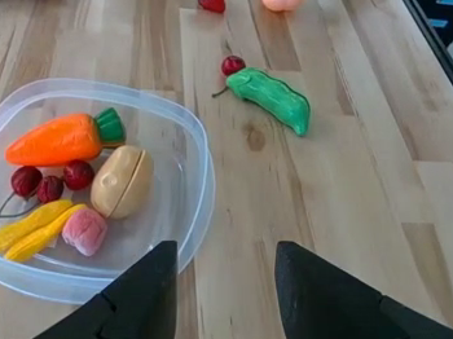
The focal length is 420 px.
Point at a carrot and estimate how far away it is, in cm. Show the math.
Pixel: (70, 139)
Edge pixels: (7, 151), (124, 128)
Apparent size = sqrt((124 - 7)^2 + (151 - 128)^2) = 119 px
True size: about 9.0 cm
Depth = focal length * true size / apparent size = 420 * 9.0 / 119 = 31.8 cm
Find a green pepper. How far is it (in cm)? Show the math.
Pixel: (258, 88)
Edge pixels: (235, 72), (308, 119)
Apparent size = sqrt((308 - 235)^2 + (119 - 72)^2) = 87 px
True size: about 8.8 cm
Depth = focal length * true size / apparent size = 420 * 8.8 / 87 = 42.5 cm
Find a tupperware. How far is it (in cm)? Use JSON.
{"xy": [61, 276], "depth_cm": 28.4}
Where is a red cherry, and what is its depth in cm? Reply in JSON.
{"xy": [79, 174], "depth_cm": 31.6}
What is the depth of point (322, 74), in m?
0.473
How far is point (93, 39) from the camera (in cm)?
45.4
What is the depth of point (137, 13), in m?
0.493
